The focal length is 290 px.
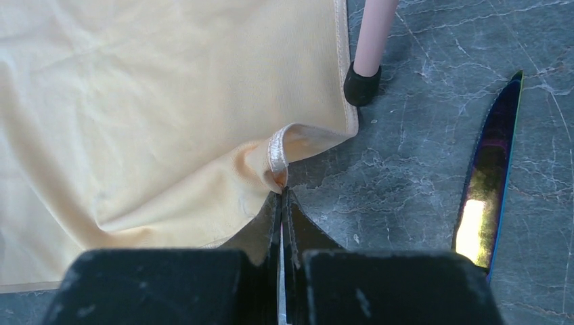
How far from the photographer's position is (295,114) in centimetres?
20.0

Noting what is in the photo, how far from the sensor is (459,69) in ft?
0.531

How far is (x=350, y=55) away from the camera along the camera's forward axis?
0.185 meters

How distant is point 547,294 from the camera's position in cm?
14.9

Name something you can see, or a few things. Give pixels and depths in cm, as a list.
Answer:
- iridescent knife (489, 177): 15.6 cm

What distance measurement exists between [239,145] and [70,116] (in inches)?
7.91

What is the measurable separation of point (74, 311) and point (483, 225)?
182 millimetres

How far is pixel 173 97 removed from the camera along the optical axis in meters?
0.240

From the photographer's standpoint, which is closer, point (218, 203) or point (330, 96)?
point (330, 96)

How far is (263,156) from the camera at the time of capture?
0.158m

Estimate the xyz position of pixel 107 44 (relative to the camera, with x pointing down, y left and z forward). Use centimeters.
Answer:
(-11.1, 16.4, 26.9)

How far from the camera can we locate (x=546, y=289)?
0.490 feet

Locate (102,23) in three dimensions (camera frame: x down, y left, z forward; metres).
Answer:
(-0.131, 0.171, 0.271)

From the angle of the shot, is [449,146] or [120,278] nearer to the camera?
[120,278]

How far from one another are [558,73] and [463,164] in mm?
61

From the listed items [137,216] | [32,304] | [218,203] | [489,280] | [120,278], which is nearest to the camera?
[120,278]

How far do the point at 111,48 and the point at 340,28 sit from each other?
8.38 inches

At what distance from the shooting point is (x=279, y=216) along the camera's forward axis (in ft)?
0.354
